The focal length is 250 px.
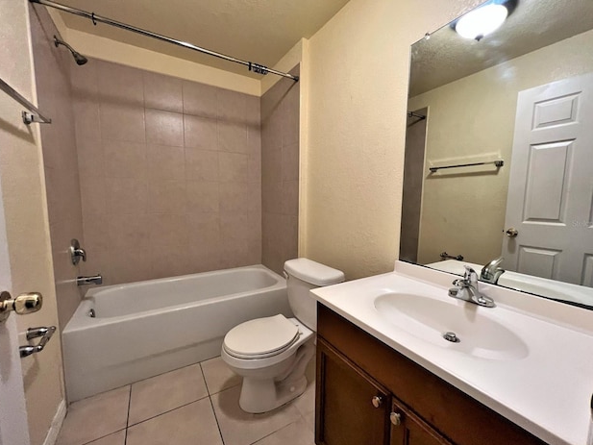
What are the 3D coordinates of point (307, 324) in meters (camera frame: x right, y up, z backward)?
(0.07, -0.62, -1.48)

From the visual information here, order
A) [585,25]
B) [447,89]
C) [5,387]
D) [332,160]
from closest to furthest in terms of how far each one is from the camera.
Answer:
[5,387] < [585,25] < [447,89] < [332,160]

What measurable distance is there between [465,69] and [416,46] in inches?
9.9

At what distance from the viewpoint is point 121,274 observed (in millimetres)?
2074

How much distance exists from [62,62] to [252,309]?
210cm

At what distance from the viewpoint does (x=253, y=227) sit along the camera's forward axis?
261 cm

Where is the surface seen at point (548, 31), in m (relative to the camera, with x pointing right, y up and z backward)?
(0.81, 0.61, -0.78)

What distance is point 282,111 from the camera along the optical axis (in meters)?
2.12

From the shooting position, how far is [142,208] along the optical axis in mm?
2108

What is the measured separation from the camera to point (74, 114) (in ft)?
6.06

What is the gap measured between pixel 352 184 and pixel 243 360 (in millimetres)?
1119

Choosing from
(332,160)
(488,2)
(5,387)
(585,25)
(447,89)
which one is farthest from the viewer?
(332,160)

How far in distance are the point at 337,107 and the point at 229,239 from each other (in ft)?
5.30

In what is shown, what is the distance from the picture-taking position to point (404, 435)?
677 mm

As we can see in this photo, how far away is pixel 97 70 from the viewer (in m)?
1.89

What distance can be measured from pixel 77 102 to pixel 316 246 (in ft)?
6.79

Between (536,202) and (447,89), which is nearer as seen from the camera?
(536,202)

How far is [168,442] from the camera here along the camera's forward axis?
1.18 meters

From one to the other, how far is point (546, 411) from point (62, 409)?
1.99 m

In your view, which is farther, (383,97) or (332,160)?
(332,160)

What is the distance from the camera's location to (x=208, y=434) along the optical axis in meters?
1.22

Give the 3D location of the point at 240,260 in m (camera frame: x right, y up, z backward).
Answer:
(-0.58, -0.40, -2.59)

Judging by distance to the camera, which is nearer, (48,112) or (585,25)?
(585,25)
